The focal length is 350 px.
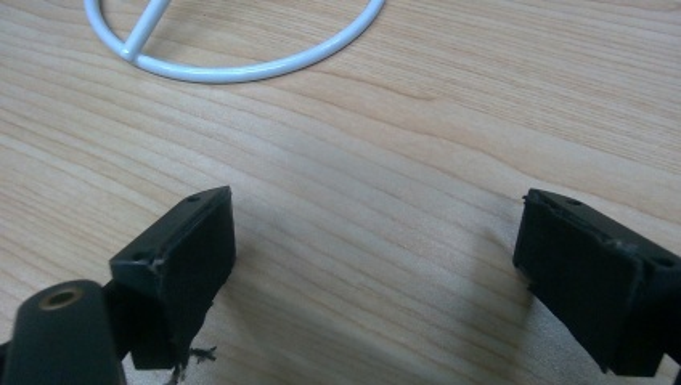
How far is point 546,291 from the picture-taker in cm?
8.8

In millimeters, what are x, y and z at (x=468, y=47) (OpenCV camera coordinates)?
(59, -67, 160)

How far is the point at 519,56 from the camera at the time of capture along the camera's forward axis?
0.512ft

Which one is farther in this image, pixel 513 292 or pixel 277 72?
pixel 277 72

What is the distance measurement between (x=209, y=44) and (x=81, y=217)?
0.327 feet

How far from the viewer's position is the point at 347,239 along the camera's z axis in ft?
0.433

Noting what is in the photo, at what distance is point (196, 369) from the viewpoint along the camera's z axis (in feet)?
0.333

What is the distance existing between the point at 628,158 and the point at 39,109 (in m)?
0.260

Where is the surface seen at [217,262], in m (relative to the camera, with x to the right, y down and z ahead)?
(-0.031, 0.018, 0.088)

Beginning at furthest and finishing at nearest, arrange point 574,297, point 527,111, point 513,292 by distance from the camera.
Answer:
point 527,111
point 513,292
point 574,297

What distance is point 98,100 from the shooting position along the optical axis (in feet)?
0.540

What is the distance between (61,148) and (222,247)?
4.74 inches

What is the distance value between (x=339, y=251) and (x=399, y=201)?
0.030m

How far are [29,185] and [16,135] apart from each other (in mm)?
30

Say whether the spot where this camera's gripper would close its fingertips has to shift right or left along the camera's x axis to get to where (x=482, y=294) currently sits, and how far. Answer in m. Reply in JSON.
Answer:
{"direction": "right", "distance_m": 0.041}

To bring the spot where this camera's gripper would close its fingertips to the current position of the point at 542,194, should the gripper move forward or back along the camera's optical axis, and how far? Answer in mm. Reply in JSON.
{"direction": "back", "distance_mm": 22}

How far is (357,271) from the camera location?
12.8 cm

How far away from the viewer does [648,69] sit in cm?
14.9

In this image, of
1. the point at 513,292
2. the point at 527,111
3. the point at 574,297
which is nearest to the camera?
the point at 574,297

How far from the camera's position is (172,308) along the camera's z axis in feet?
0.225

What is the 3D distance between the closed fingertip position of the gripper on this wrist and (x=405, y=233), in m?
0.026

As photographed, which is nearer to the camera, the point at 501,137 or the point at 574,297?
the point at 574,297

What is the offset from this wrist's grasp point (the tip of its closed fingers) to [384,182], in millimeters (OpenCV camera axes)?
(9, -11, 26)

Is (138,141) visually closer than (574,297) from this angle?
No

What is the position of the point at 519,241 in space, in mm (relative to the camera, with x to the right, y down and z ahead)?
(50, 14, 97)

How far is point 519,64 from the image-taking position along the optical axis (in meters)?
0.154

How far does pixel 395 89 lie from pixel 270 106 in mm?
56
